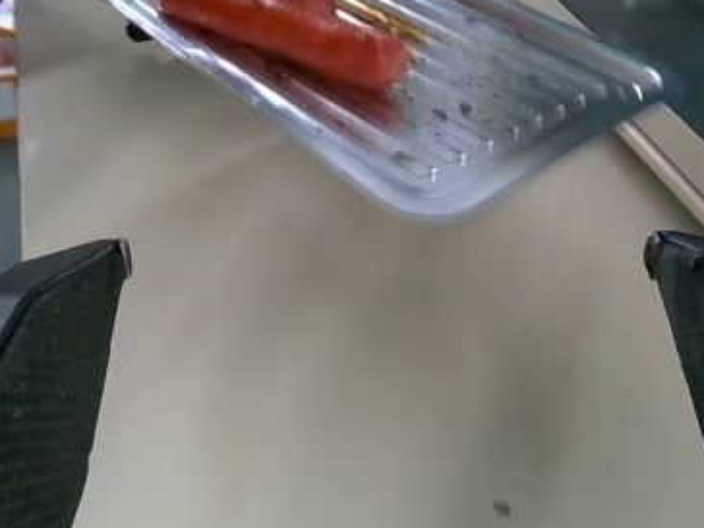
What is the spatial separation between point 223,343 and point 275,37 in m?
0.103

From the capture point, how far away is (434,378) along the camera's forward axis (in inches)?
9.98

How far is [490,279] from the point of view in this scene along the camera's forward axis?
0.290 m

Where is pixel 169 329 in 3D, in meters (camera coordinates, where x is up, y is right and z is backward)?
(-0.022, -0.062, -0.264)

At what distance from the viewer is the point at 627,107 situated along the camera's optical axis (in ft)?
0.715

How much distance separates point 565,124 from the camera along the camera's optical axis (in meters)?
0.207

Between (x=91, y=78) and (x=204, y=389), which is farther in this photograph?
(x=91, y=78)

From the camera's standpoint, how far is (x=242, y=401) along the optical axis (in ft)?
0.801

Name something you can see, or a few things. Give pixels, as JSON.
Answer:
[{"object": "tray", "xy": [525, 111]}]

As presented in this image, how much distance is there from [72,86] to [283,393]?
0.219 m

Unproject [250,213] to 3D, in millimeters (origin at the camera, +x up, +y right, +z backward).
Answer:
(21, -41, -312)

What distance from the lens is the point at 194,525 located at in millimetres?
214

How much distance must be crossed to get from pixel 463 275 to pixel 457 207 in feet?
0.380

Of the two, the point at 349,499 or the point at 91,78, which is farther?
the point at 91,78

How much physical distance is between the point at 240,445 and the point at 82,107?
209 millimetres

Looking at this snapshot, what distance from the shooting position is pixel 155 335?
0.262 meters

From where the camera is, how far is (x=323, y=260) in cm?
29.3
